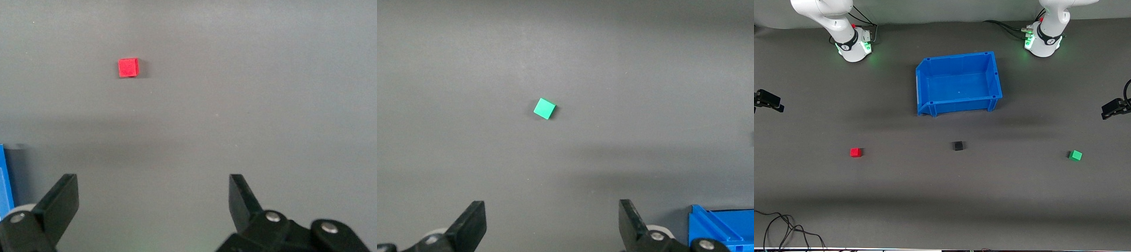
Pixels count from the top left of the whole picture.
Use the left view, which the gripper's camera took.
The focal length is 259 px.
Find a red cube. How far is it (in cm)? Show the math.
Location: (128, 68)
Opposite edges: (118, 68), (139, 67)
Size in pixels = √((139 - 118)² + (68 - 67)²) = 21 px
Physical size ≈ 4.6 cm
Distance from the camera = focal length · physical size / size in pixels = 259 · 4.6 / 21 = 56.7 cm
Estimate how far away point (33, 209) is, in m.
0.12
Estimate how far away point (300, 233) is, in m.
0.10
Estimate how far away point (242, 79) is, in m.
0.58
